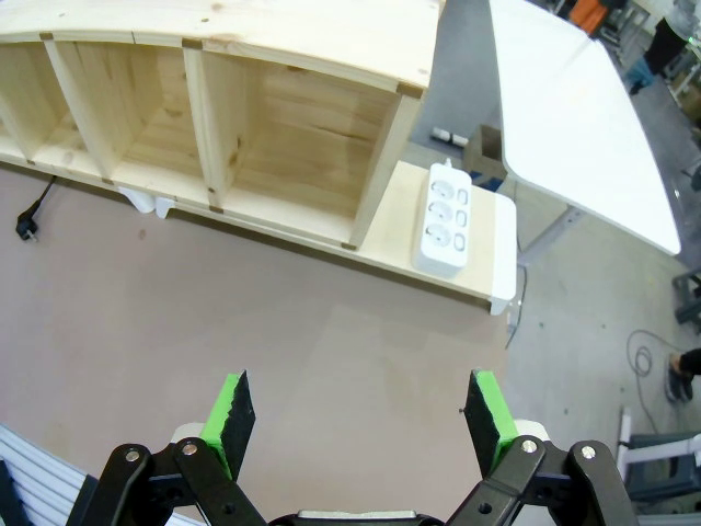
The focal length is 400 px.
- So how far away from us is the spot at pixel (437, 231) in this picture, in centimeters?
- 54.0 centimeters or so.
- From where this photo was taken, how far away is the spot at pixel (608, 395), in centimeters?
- Somewhere near 163.6 centimeters.
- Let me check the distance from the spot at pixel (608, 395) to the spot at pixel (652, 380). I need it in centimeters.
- About 41.8 centimeters, straight-line.
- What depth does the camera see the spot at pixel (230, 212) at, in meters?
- The spot at pixel (230, 212) sits about 0.522 meters away.
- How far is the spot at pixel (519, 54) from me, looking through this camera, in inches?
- Somewhere near 41.9 inches.
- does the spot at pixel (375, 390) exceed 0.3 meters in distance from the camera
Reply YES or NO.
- YES
